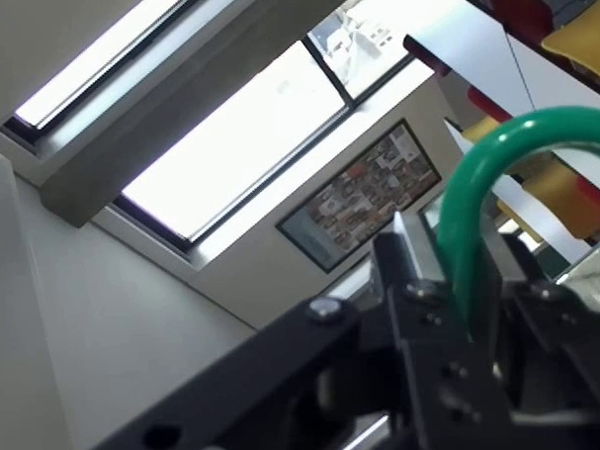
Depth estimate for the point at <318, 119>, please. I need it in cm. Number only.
471.6
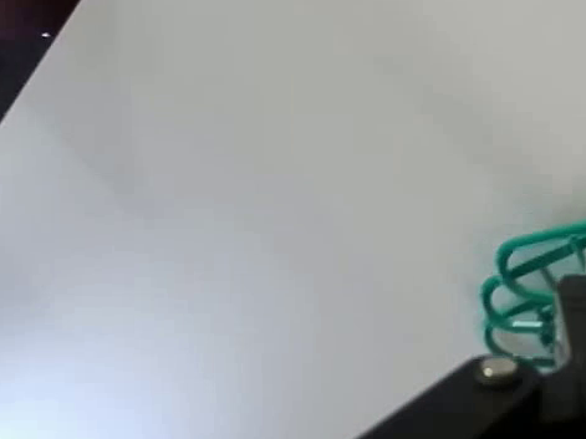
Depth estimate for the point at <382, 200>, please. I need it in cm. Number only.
59.5
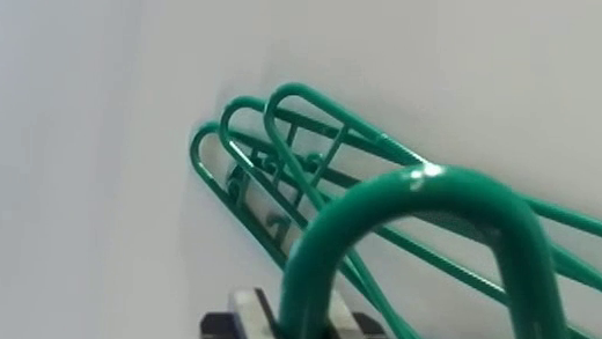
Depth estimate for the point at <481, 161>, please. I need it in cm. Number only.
54.2
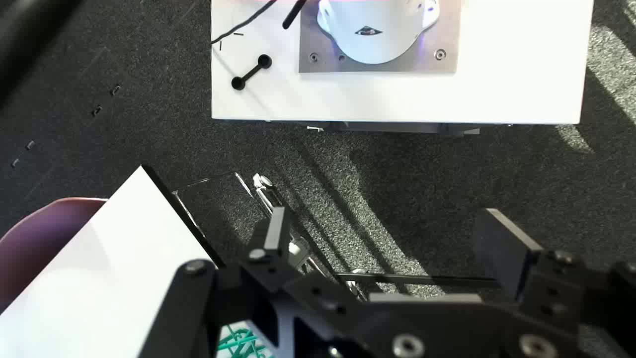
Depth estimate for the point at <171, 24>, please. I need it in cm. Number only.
150.2
